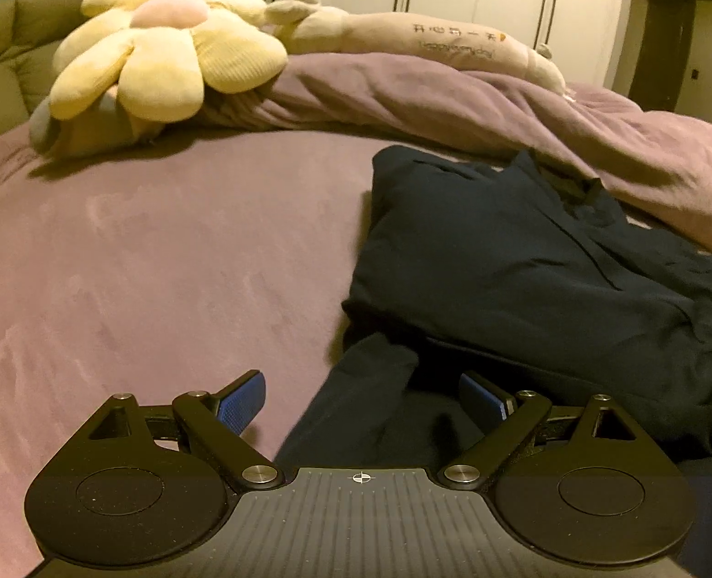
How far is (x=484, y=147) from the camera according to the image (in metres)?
0.47

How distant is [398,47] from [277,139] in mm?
285

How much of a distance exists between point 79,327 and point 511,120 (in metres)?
0.59

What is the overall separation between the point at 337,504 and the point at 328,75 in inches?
22.62

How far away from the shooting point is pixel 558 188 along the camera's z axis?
40.8 centimetres

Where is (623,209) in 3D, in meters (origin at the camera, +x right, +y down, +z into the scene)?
(0.436, -0.131, 0.429)

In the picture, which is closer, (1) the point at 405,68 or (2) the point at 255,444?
(2) the point at 255,444

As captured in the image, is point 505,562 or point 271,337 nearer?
point 505,562

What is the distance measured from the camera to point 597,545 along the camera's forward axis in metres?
0.03

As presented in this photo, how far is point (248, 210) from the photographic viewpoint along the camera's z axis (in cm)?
33.2

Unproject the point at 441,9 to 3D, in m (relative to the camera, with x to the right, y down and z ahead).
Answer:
(0.458, -1.524, 1.379)

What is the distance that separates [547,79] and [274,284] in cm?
66.3

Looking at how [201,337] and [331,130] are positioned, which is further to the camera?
[331,130]

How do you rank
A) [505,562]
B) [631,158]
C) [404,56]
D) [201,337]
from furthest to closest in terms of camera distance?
[404,56], [631,158], [201,337], [505,562]

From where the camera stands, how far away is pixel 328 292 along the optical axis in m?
0.25

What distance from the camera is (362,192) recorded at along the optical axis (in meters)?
0.37

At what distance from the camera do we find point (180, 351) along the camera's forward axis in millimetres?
200

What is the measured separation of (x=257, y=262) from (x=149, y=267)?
0.316 ft

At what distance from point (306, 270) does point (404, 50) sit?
49.9cm

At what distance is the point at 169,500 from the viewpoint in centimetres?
4.8

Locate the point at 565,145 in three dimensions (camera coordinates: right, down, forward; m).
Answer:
(0.332, -0.229, 0.443)

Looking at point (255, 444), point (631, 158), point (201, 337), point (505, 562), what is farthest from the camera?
point (631, 158)

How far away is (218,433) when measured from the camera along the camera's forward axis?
0.07 meters
